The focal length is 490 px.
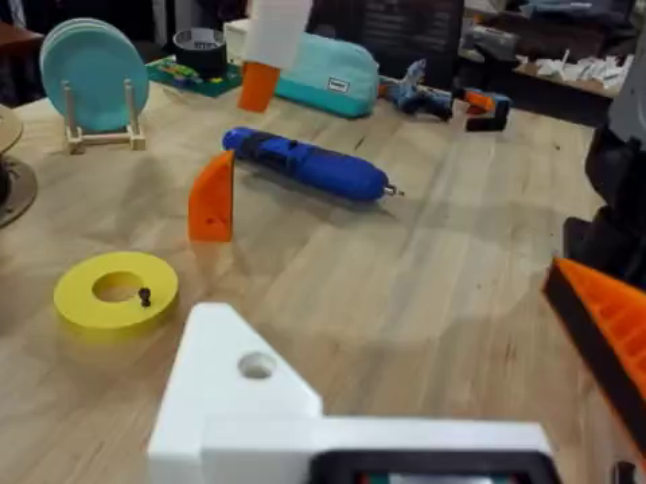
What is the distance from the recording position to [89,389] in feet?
1.045

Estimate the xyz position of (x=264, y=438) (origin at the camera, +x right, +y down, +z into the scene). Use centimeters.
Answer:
(-1.2, 4.1, 10.1)

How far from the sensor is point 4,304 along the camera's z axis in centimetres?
36.8

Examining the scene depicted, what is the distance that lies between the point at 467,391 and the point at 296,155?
0.319 meters

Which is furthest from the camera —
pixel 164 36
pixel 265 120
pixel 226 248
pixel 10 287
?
pixel 164 36

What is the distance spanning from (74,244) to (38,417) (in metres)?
0.183

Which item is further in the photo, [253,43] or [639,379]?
[253,43]

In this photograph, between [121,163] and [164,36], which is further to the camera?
[164,36]

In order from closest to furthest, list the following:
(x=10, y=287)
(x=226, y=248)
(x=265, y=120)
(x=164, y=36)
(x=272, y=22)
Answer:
(x=272, y=22) → (x=10, y=287) → (x=226, y=248) → (x=265, y=120) → (x=164, y=36)

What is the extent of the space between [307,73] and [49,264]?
0.504 metres

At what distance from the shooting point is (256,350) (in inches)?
5.14

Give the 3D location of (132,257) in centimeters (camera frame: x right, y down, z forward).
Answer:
(-15.9, 1.3, 40.7)

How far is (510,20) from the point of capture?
1764 mm

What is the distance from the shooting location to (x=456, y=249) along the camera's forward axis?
0.508m

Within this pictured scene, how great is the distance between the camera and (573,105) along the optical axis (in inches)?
67.04

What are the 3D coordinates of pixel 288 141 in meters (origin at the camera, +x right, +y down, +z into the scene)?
(-0.040, -0.118, 0.579)

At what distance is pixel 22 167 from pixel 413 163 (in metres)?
0.470

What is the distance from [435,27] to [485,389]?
148.5 centimetres

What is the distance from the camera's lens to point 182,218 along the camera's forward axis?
49.1cm

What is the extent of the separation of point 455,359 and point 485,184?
325 mm

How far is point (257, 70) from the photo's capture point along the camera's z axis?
1.022 ft

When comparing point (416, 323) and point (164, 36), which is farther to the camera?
point (164, 36)

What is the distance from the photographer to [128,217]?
1.580 feet
